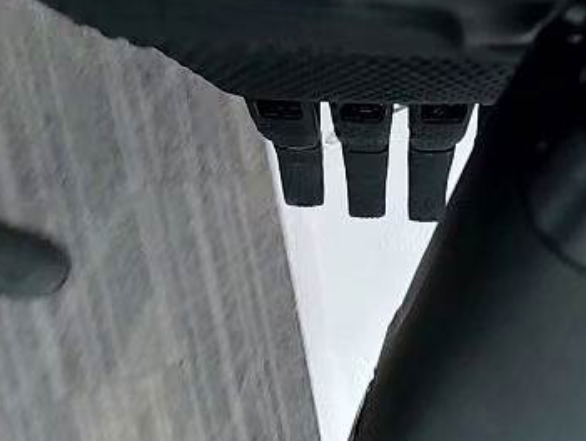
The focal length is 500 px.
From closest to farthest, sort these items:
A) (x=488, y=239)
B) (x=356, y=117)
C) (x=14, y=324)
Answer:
(x=488, y=239)
(x=356, y=117)
(x=14, y=324)

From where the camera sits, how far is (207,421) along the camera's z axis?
2.122 ft

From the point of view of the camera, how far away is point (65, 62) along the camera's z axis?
631 millimetres

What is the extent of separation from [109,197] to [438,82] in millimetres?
599

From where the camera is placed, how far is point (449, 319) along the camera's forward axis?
58 millimetres

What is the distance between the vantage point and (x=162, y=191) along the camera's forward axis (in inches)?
25.74

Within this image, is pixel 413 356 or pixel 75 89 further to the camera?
pixel 75 89

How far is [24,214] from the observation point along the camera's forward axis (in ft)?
1.969

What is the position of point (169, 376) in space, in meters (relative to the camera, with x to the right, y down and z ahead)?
(-0.143, 0.186, 0.632)

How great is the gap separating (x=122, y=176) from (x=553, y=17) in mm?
628

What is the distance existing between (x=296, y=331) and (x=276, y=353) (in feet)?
0.133

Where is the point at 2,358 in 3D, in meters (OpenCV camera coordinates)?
(-0.289, 0.142, 0.579)

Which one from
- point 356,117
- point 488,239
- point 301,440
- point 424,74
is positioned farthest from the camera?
point 301,440

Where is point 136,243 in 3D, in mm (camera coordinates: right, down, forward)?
(-176, 27, 635)

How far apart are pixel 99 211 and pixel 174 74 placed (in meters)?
0.192

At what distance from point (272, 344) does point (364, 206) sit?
54.3cm

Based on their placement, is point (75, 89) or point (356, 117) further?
point (75, 89)

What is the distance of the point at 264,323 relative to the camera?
2.263 ft

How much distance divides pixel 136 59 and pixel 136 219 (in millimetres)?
191

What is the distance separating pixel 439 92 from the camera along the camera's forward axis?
0.078 metres

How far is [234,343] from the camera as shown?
670 millimetres

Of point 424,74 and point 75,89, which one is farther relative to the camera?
point 75,89

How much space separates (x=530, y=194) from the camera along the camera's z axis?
0.047 m
